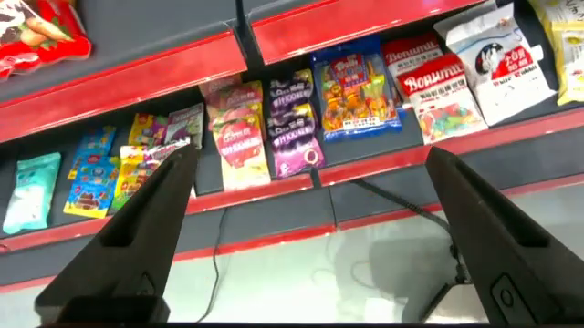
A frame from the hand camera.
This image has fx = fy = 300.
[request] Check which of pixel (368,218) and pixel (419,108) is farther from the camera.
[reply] pixel (368,218)
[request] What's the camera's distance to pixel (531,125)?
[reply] 59.2 centimetres
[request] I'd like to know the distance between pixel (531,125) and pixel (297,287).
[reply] 83.2 centimetres
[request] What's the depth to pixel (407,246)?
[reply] 103.2 centimetres
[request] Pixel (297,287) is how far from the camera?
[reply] 106.5 centimetres
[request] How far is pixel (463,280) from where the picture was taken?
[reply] 93.6 centimetres
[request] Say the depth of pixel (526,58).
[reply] 58.3 centimetres
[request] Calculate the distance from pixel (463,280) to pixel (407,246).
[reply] 18.8 centimetres
